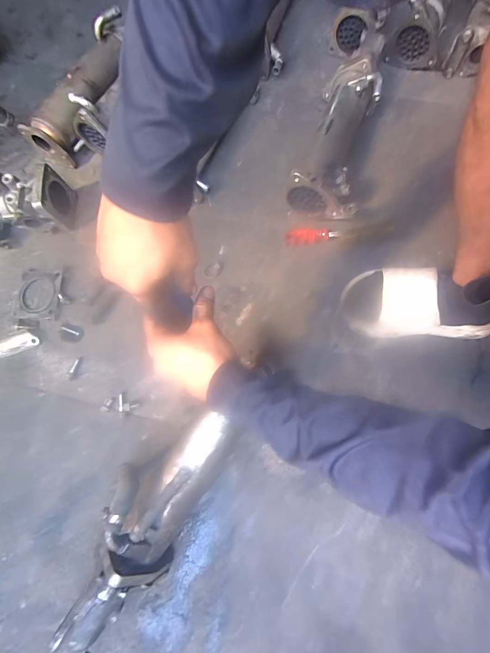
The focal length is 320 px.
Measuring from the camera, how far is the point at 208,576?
496 millimetres

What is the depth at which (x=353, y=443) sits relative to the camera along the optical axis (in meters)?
0.238

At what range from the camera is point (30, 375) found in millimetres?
619

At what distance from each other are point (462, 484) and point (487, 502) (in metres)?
0.017

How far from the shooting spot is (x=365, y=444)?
0.770ft

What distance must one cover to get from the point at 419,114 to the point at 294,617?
3.266 ft

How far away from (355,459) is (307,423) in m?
0.043

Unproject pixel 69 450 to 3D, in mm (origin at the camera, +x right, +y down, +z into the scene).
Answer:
(-304, 215, 576)

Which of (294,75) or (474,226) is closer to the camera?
(474,226)

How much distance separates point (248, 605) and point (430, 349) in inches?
19.66

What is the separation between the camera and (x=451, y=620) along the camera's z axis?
1.439 ft

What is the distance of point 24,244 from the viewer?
0.701 meters

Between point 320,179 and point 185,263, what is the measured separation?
35.7cm

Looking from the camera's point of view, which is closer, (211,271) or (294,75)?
(211,271)

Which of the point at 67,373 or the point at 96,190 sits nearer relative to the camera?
the point at 67,373

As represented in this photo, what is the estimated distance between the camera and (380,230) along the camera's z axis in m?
0.617

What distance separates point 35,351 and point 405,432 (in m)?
0.652

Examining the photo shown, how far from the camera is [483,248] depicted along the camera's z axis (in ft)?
1.178

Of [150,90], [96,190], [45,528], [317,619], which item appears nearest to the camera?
[150,90]

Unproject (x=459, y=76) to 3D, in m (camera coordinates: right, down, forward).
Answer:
(0.498, -0.580, 0.712)

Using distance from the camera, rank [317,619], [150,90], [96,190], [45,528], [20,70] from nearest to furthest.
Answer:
[150,90] < [317,619] < [45,528] < [96,190] < [20,70]

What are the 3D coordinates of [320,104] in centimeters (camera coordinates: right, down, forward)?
(18.1, -52.5, 74.1)

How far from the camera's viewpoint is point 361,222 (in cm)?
62.6
